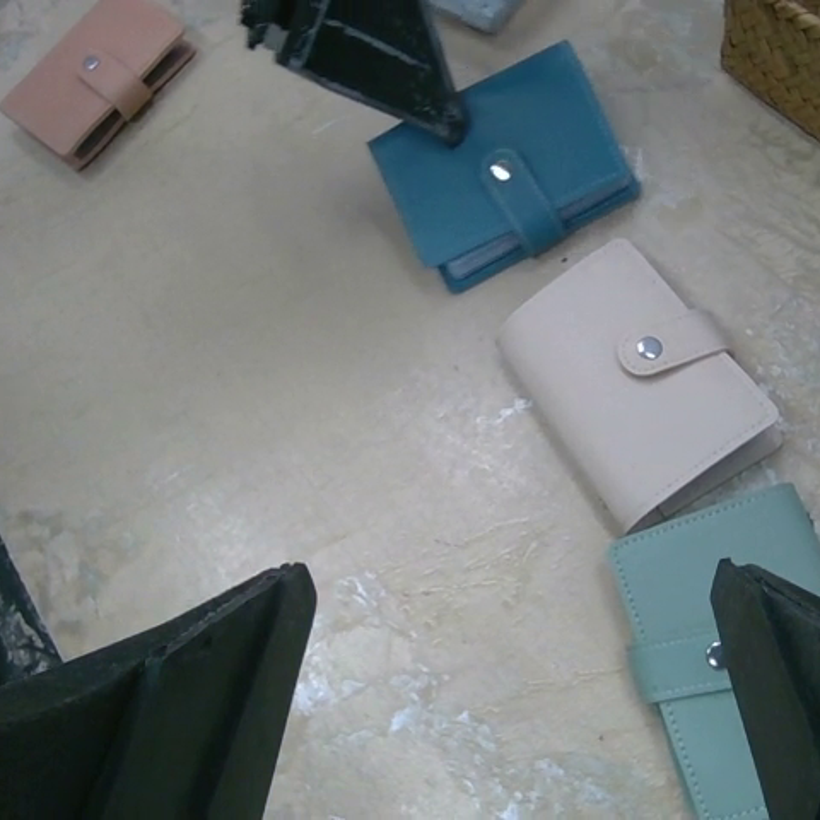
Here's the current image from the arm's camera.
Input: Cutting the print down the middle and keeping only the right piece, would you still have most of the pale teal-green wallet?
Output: yes
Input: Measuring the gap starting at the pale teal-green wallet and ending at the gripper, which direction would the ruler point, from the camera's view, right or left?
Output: left
